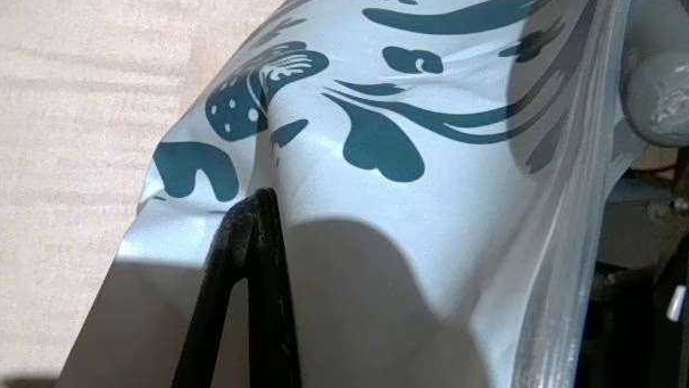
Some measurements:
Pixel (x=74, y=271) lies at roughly 23 cm from the camera.
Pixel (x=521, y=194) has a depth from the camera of 10 cm.
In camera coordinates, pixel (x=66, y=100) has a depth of 24 cm.
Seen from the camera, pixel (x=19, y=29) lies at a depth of 24 cm.
